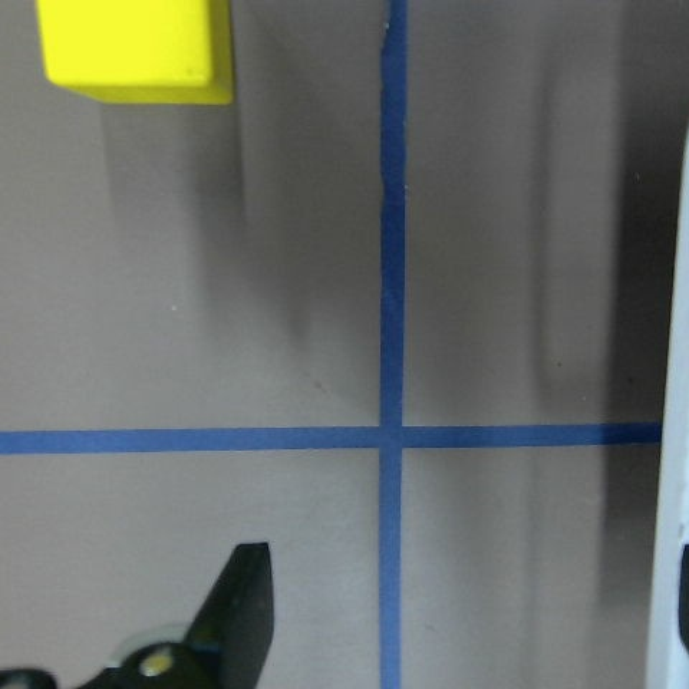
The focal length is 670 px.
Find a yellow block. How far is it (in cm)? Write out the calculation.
Pixel: (116, 50)
Edges: (43, 51), (230, 51)
Span in pixels = 230 - 43 = 187 px
Actual span ≈ 5.8 cm
Depth = focal length × actual span / span in pixels = 670 × 5.8 / 187 = 20.8 cm
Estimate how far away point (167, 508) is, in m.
0.295
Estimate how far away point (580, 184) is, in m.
0.280
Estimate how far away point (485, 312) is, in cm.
28.9
